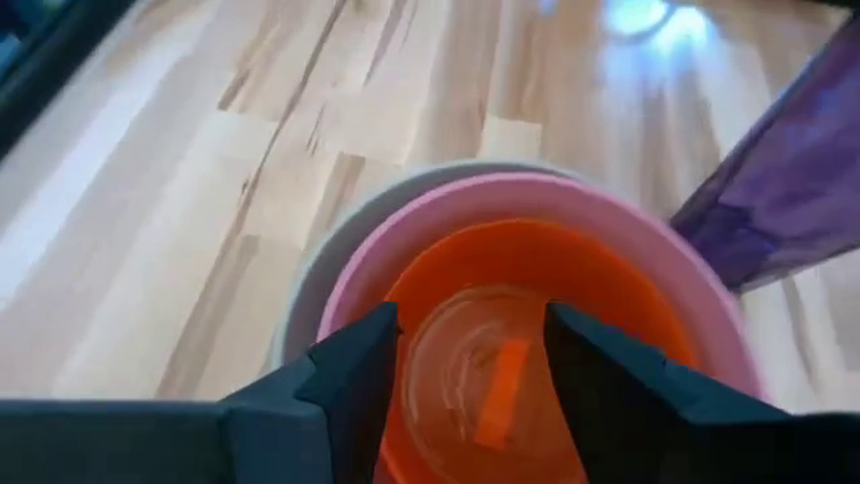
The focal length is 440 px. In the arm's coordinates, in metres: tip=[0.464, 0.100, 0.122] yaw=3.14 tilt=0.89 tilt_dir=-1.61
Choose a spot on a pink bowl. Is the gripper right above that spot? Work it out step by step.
Pink bowl: pixel (444, 215)
Going straight down, the gripper lands at: (450, 397)
Offset right in the image ≈ -0.005 m
Offset up in the image ≈ 0.062 m
Image right, in the arm's axes = (cos(yaw), sin(yaw)) = (cos(3.14), sin(3.14)) = (-1.000, 0.002)
Image up, in the arm's axes = (-sin(yaw), cos(yaw)) = (-0.002, -1.000)
Move = offset right × image right + offset up × image up = -0.005 × (-1.000, 0.002) + 0.062 × (-0.002, -1.000) = (0.005, -0.062) m
Goal = tip + move = (0.464, 0.100) + (0.005, -0.062) = (0.469, 0.038) m
Distance to move = √(0.005² + (-0.062)²) = 0.062 m
Lined up (within 0.02 m)? 0.062 ≥ 0.02, so no
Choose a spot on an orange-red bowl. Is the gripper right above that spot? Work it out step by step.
Orange-red bowl: pixel (536, 289)
Going straight down, the gripper lands at: (450, 397)
Offset right in the image ≈ 0.039 m
Offset up in the image ≈ 0.046 m
Image right, in the arm's axes = (cos(yaw), sin(yaw)) = (cos(3.14), sin(3.14)) = (-1.000, 0.002)
Image up, in the arm's axes = (-sin(yaw), cos(yaw)) = (-0.002, -1.000)
Move = offset right × image right + offset up × image up = 0.039 × (-1.000, 0.002) + 0.046 × (-0.002, -1.000) = (-0.039, -0.046) m
Goal = tip + move = (0.464, 0.100) + (-0.039, -0.046) = (0.425, 0.054) m
Distance to move = √((-0.039)² + (-0.046)²) = 0.060 m
Lined up (within 0.02 m)? 0.060 ≥ 0.02, so no
